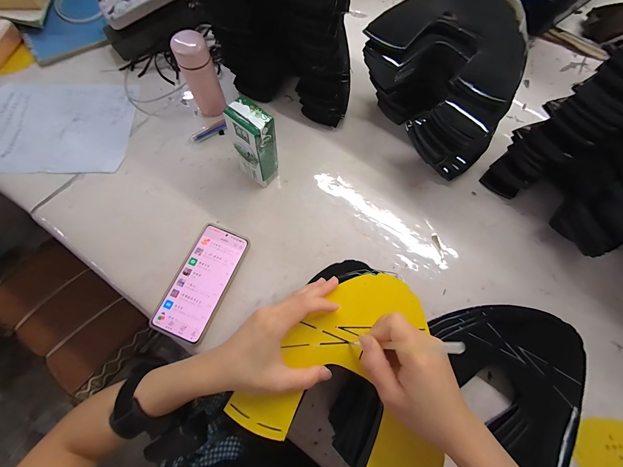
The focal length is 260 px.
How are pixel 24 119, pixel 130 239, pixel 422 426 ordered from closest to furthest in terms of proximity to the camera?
pixel 422 426 → pixel 130 239 → pixel 24 119

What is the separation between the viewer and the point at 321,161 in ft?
1.506

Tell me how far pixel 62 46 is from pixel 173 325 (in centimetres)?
58.8

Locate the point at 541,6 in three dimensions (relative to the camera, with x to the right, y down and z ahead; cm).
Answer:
(35.7, -35.2, 40.9)

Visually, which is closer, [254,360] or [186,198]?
[254,360]

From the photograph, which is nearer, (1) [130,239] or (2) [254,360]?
(2) [254,360]

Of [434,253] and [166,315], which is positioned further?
[434,253]

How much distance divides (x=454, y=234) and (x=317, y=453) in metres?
0.366

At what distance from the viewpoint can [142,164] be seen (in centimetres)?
44.3

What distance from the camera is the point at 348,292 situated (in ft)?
0.921

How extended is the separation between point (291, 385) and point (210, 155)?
38.0cm

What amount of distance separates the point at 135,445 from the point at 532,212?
1291 mm

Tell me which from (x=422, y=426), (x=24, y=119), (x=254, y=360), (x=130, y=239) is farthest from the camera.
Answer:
(x=24, y=119)

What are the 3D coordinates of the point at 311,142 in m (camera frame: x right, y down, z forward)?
(0.000, -0.162, 0.470)

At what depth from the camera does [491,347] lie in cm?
34.6

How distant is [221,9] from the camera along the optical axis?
0.389 m

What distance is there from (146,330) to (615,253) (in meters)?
0.874

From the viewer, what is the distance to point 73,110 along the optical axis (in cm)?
47.0

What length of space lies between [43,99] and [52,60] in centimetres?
9.8

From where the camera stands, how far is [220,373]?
24.0 centimetres

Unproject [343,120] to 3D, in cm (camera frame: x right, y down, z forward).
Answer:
(6.0, -20.9, 49.0)

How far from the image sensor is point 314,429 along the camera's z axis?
13.19 inches

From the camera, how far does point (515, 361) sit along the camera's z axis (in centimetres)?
34.3
